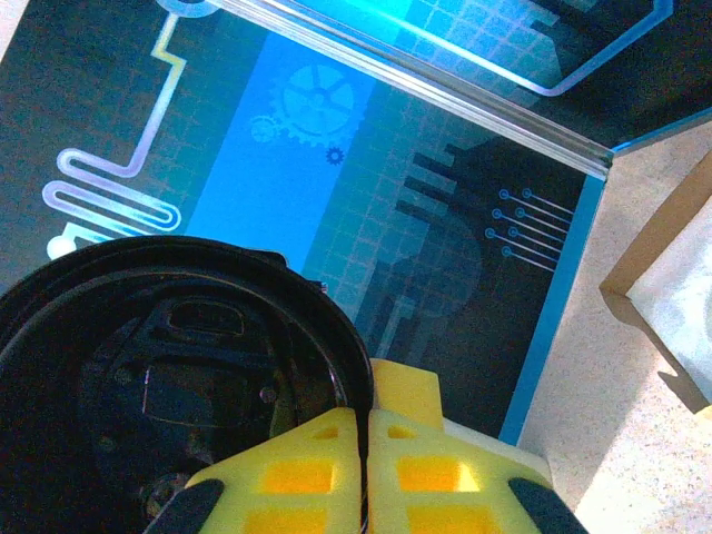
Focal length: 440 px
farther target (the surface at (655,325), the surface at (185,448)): The surface at (655,325).
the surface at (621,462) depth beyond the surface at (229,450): 14.9 in.
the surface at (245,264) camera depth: 3.6 in.
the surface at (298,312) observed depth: 3.6 in.
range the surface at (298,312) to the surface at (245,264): 0.6 in.
